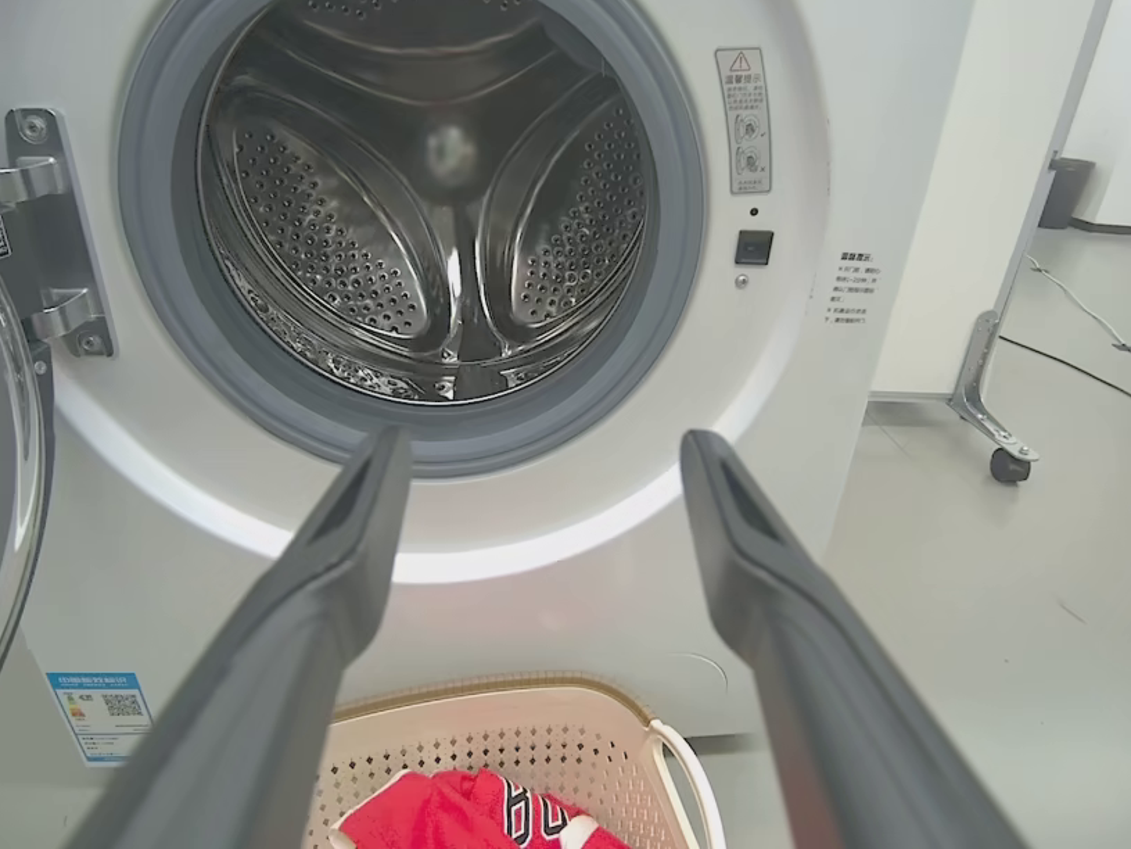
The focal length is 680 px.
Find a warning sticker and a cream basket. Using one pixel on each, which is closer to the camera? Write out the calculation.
Warning sticker: at (739, 60), depth ≈ 32.9 cm
Cream basket: at (553, 729), depth ≈ 48.4 cm
Depths: 32.9 < 48.4
Answer: warning sticker
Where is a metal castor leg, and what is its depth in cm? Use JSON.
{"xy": [1009, 469], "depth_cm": 101.4}
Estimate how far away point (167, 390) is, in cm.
40.1
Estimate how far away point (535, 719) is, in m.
0.48
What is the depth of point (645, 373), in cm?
40.7
